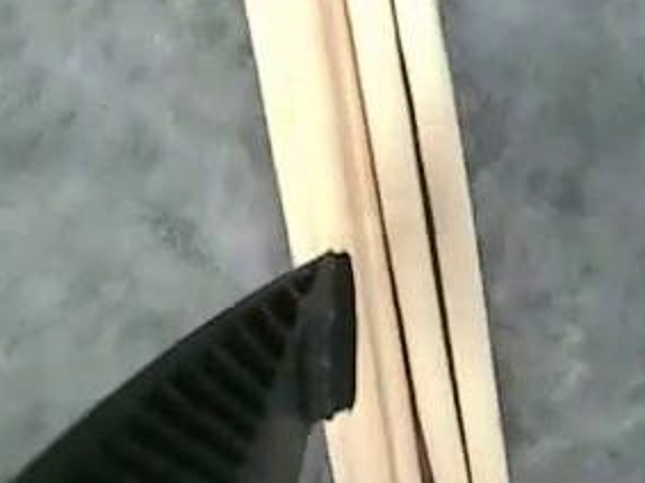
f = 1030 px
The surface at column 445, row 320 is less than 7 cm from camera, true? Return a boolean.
false

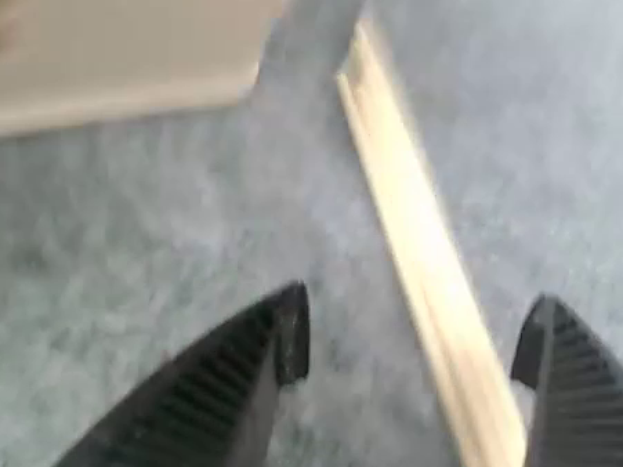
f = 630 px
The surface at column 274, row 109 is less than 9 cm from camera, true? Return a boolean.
false

